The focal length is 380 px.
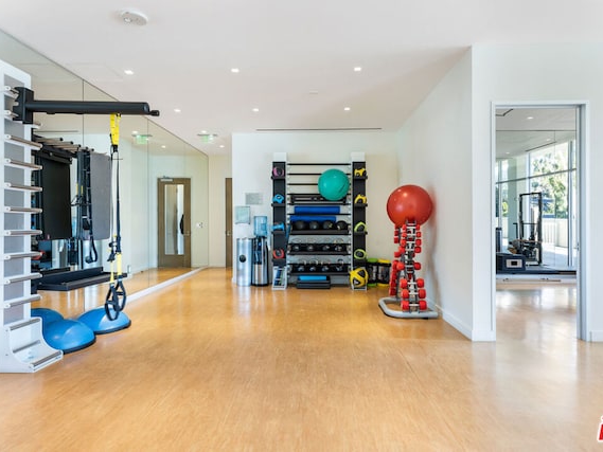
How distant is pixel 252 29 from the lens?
368cm

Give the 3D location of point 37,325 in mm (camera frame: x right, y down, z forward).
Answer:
(-2407, 910, 3493)

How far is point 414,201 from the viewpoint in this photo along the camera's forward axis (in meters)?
5.07

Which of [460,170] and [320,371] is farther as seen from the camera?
[460,170]

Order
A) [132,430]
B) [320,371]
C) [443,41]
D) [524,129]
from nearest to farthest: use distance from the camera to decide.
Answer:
[132,430] < [320,371] < [443,41] < [524,129]

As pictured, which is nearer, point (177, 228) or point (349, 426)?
point (349, 426)

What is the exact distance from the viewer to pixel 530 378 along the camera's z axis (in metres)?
3.00

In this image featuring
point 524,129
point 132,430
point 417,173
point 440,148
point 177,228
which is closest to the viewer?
point 132,430

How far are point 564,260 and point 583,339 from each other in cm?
490

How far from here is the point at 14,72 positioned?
3.38 m

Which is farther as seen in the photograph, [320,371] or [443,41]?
[443,41]

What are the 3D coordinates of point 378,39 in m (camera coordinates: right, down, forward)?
(0.80, -1.92, 3.86)

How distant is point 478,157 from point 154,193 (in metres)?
6.20

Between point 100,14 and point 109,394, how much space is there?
3.23 m

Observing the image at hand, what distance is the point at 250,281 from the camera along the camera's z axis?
770 centimetres

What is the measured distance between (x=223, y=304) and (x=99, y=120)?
3.11 meters

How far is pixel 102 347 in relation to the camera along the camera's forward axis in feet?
12.8

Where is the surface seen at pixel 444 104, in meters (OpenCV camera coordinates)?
(1.87, -1.59, 4.87)

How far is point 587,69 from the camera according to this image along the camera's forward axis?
3.97 meters

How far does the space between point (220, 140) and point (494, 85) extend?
6031 mm

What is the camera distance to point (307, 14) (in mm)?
3400

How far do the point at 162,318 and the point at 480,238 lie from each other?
4.10m

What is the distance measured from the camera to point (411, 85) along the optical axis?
5.16 m
